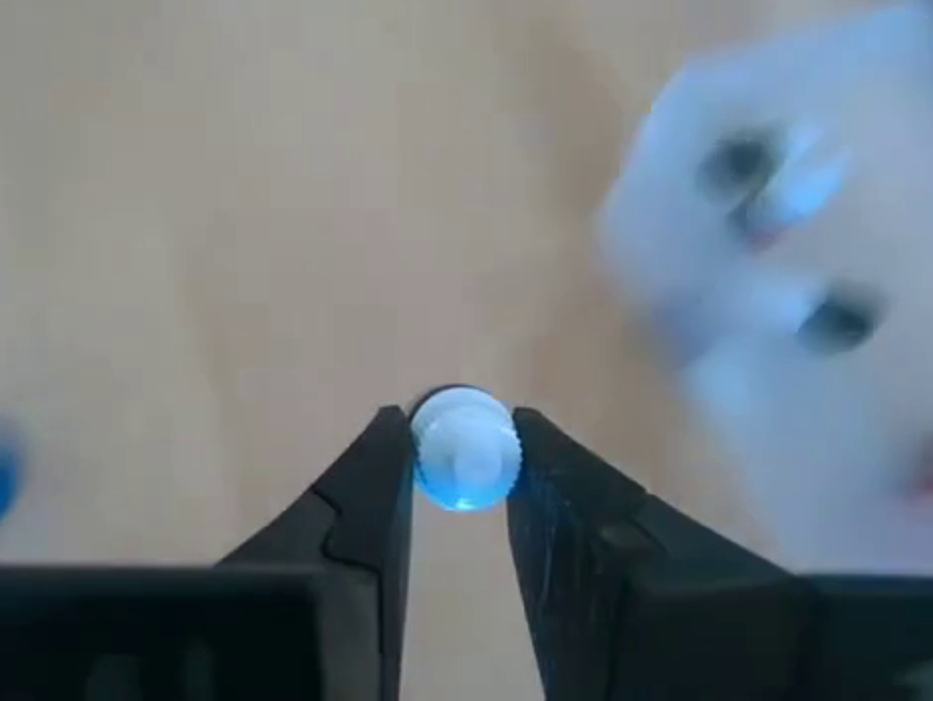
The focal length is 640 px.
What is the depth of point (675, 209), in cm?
25.0
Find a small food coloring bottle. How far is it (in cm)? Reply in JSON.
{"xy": [459, 453], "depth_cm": 9.0}
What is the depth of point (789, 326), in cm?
23.0
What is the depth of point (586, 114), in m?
0.258
